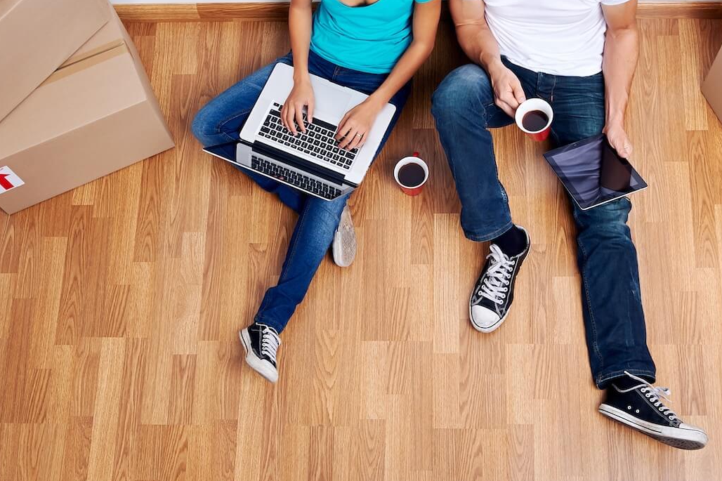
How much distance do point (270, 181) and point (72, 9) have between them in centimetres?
59

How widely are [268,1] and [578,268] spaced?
3.46 ft

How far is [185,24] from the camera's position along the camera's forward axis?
234cm

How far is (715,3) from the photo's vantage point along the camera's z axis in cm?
221

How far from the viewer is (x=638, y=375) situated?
6.27 ft

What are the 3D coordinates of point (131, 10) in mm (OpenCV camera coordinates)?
(-608, -611, 2322)

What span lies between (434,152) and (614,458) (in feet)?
2.79

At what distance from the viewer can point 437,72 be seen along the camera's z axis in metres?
2.23

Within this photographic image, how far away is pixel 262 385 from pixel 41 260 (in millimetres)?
633

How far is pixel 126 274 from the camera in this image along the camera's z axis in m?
2.14

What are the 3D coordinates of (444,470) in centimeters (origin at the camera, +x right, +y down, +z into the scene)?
(19, 52, 196)

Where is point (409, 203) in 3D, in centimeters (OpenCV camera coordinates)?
(12, -9, 215)

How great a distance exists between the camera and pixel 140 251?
2.16m

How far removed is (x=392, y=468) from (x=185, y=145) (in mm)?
954

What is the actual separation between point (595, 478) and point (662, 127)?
887 mm

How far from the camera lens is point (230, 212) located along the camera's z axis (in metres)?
2.17

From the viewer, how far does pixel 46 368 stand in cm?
209

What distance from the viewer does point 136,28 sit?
92.7 inches
